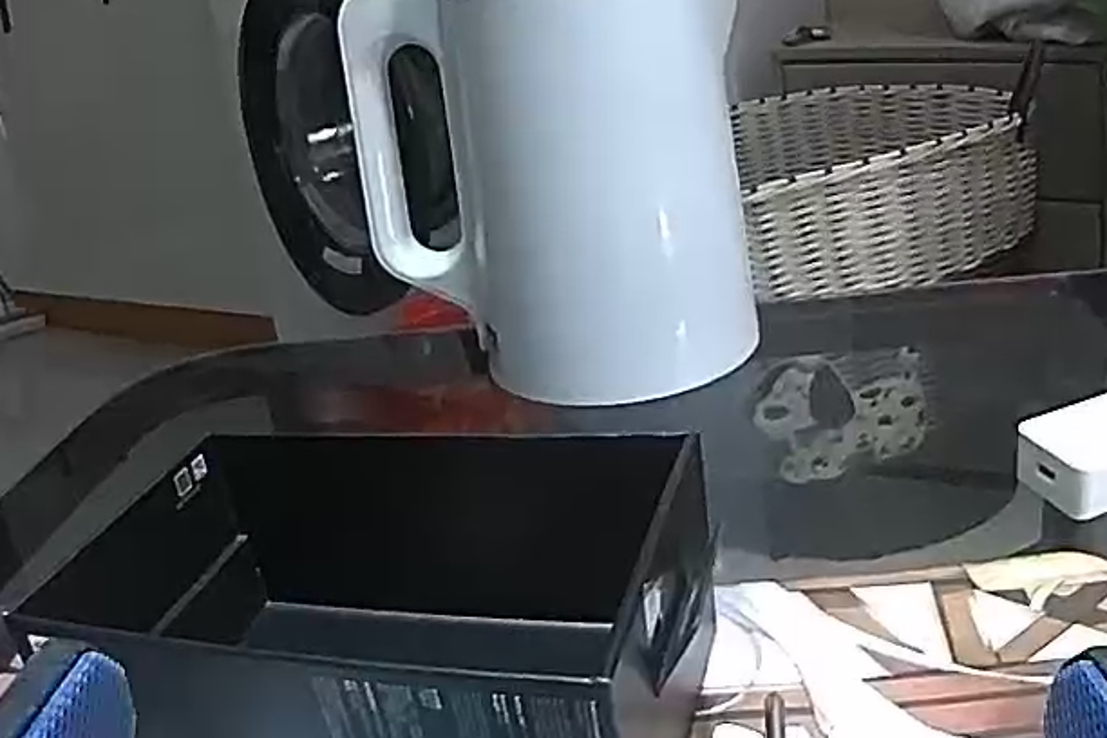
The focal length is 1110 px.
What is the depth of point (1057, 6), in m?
1.17
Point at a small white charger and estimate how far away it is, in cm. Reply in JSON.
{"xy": [1104, 451], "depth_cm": 38.4}
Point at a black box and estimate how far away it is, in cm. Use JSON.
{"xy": [512, 695], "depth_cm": 23.1}
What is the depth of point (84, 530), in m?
0.52
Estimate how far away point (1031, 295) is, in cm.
60.5
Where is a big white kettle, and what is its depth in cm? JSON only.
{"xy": [583, 58], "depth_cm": 48.9}
